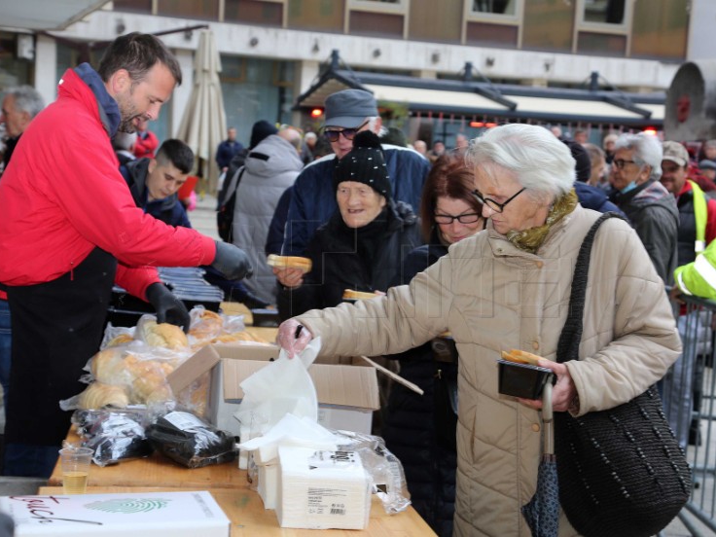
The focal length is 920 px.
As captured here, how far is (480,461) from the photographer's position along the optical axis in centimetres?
256

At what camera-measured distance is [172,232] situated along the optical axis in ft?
9.61

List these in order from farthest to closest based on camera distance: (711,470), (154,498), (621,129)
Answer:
1. (621,129)
2. (711,470)
3. (154,498)

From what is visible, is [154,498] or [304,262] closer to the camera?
[154,498]

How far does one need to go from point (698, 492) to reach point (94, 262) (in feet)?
12.9

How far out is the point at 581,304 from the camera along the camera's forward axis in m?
2.36

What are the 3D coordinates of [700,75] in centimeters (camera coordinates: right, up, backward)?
(297, 167, -796)

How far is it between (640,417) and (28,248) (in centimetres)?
190

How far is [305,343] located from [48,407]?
3.45ft

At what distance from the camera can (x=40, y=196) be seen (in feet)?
9.41

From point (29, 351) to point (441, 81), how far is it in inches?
620

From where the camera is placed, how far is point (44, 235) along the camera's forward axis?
289 cm

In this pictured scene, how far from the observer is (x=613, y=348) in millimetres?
2325

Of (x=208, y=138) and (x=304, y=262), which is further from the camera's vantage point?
(x=208, y=138)

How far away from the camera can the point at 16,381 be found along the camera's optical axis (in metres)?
3.04

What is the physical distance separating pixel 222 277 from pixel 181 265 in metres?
2.10

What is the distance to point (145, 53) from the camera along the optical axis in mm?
3005

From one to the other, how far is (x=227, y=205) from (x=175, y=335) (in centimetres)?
475

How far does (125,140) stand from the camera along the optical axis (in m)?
7.35

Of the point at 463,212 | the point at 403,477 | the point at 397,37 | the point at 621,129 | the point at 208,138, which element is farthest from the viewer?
the point at 397,37

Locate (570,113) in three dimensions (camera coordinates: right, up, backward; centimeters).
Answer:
(404, 295, -1748)

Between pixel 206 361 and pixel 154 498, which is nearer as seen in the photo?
pixel 154 498

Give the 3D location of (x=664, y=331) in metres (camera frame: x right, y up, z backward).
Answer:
(0.78, -0.16, -2.35)
